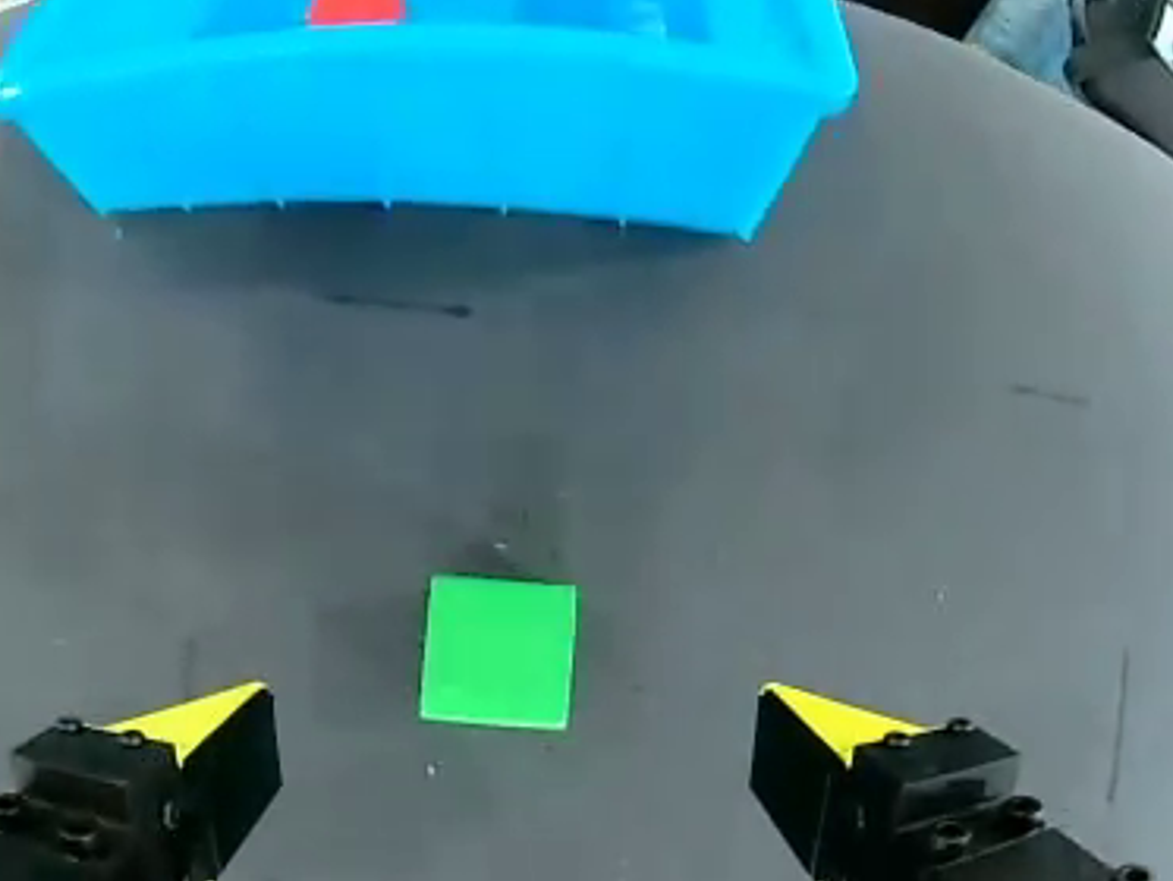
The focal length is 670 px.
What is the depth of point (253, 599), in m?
0.152
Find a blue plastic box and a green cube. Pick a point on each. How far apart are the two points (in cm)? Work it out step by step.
Blue plastic box: pixel (621, 42), depth ≈ 11.5 cm
Green cube: pixel (501, 634), depth ≈ 12.6 cm
Gap in the image plane ≈ 12.0 cm
Depth gap = 12.6 - 11.5 = 1.1 cm
Total distance = √(gap in the image plane² + depth gap²) = √(12.0² + 1.1²) = 12.1 cm
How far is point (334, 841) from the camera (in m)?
0.138
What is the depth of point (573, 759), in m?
0.146
